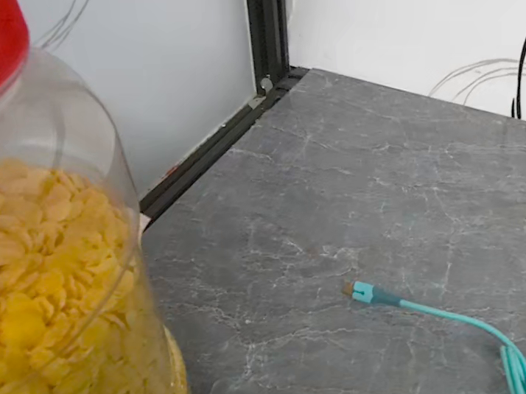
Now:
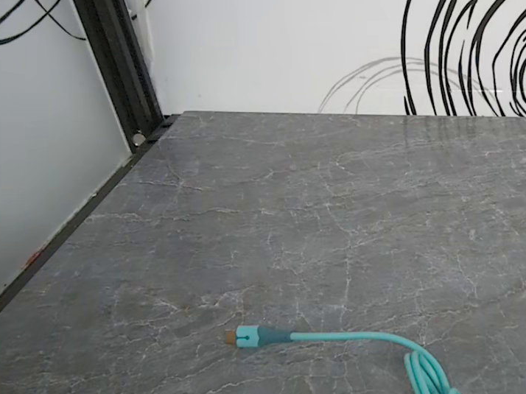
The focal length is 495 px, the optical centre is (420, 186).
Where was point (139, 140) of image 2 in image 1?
[267, 84]
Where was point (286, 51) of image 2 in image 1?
[413, 32]
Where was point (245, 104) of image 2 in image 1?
[364, 72]
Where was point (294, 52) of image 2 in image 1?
[420, 35]
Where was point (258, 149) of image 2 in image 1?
[376, 120]
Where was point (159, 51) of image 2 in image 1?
[299, 7]
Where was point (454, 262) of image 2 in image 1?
out of view
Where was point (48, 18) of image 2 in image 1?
out of view
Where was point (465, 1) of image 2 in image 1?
out of view
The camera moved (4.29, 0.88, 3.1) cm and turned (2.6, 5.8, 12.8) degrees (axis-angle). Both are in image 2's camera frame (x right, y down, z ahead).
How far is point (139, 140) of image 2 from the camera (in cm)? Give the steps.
Same point in image 1: (267, 84)
Lens distortion: small, but non-square pixels can throw off triangulation
Depth: about 51.0 cm
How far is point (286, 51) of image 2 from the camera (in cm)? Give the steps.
Same point in image 1: (413, 32)
Lens distortion: small, but non-square pixels can throw off triangulation
Depth: about 50.2 cm
